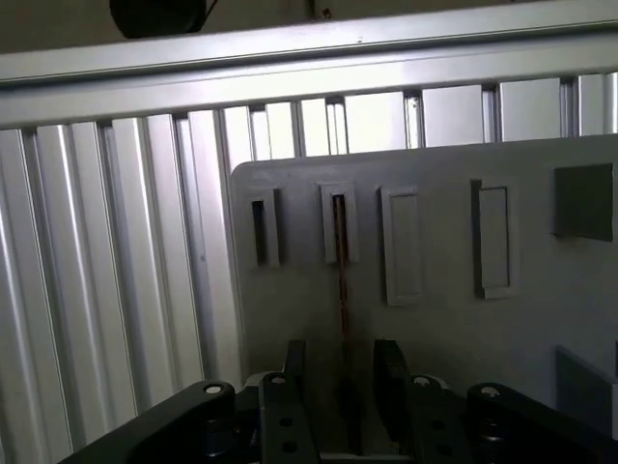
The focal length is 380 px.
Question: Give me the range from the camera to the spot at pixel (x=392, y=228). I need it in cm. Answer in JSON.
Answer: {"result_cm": 18.4}

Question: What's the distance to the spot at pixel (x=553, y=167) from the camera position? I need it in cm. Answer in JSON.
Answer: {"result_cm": 18.5}

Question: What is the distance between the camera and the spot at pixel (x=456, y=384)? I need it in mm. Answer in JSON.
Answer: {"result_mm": 198}

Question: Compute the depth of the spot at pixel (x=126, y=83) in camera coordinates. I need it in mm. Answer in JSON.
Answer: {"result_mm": 195}

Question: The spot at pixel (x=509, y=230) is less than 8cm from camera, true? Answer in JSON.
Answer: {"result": false}

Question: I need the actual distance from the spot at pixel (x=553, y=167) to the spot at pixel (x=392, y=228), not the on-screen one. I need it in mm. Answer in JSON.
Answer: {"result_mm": 85}

